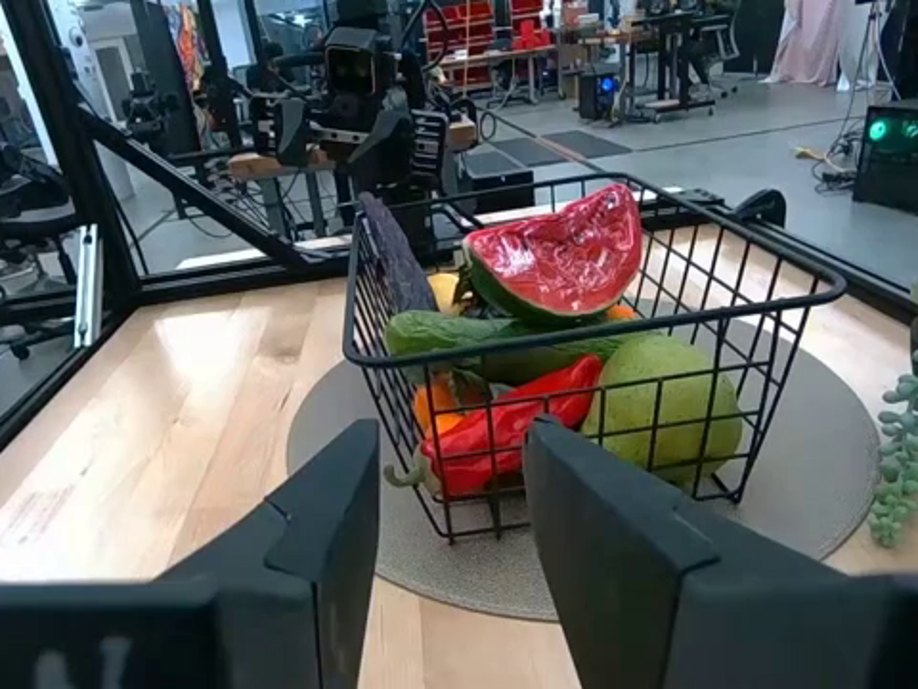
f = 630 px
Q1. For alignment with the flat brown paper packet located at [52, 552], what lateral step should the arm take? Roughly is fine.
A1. I can't find the flat brown paper packet in this picture.

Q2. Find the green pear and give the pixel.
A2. [664, 400]

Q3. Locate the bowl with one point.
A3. This image doesn't seem to have a bowl in it.

